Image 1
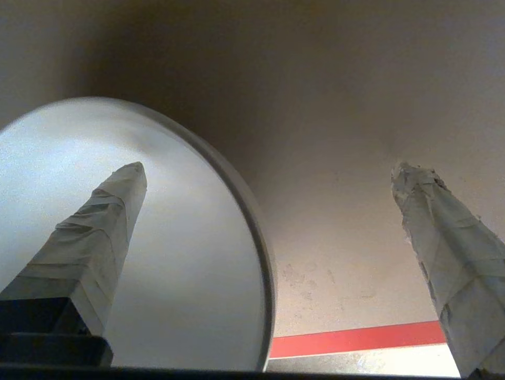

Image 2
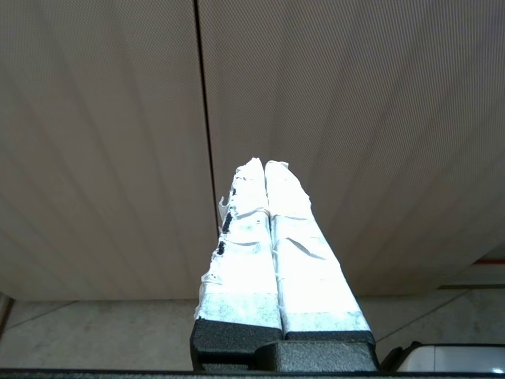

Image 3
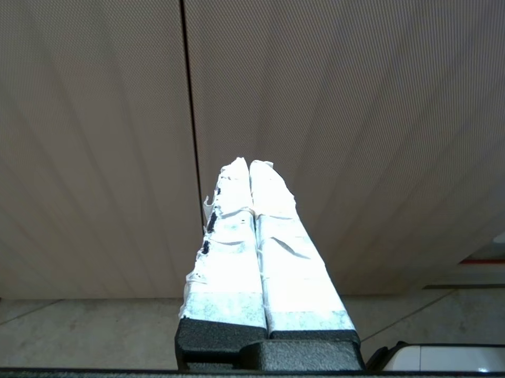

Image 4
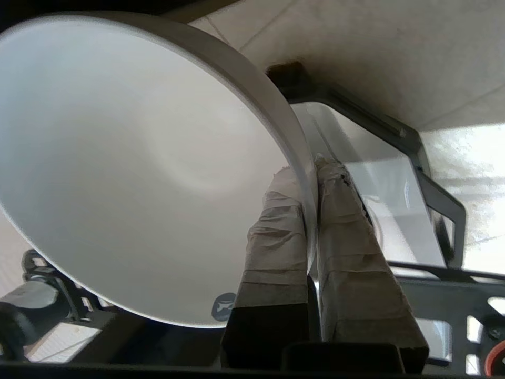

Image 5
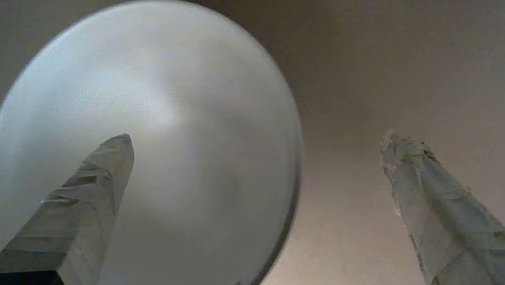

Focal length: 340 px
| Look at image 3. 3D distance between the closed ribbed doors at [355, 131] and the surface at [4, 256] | 51.9 centimeters |
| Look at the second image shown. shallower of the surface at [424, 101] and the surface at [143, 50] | The surface at [143, 50] |
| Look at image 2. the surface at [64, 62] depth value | 23.1 centimeters |
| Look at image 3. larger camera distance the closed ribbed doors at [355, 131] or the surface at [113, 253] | The surface at [113, 253] |
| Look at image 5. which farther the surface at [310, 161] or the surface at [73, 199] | The surface at [310, 161] |
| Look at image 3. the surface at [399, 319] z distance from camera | 73.4 centimeters |
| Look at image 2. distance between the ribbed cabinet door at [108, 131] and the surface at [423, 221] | 38.5 centimeters |
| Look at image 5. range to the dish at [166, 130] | 16.1 centimeters |
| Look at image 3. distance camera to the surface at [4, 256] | 48.1 centimeters |
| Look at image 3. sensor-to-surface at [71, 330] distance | 66.4 centimeters |
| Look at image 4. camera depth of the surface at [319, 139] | 48.5 centimeters |
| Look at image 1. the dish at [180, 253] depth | 14.9 centimeters |
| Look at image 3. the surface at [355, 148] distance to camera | 32.2 centimeters |
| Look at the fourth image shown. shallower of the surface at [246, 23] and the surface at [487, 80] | The surface at [487, 80] |
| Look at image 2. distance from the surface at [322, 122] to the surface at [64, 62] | 19.9 centimeters |
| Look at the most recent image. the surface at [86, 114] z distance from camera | 14.4 centimeters |
